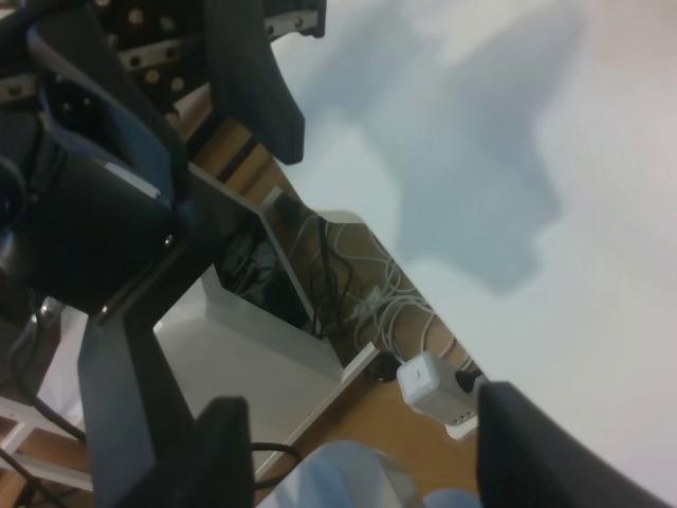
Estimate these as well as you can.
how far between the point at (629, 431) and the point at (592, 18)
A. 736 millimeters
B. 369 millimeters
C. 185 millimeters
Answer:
C. 185 millimeters
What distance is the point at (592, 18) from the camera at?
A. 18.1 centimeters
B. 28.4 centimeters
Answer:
B. 28.4 centimeters
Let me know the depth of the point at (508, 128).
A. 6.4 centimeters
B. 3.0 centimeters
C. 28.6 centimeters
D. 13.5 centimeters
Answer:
C. 28.6 centimeters
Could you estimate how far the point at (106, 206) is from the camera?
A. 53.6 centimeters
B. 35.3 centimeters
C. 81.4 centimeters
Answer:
B. 35.3 centimeters
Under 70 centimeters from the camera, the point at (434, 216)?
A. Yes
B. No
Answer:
A. Yes
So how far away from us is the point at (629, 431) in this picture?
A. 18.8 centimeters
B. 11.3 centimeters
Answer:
A. 18.8 centimeters
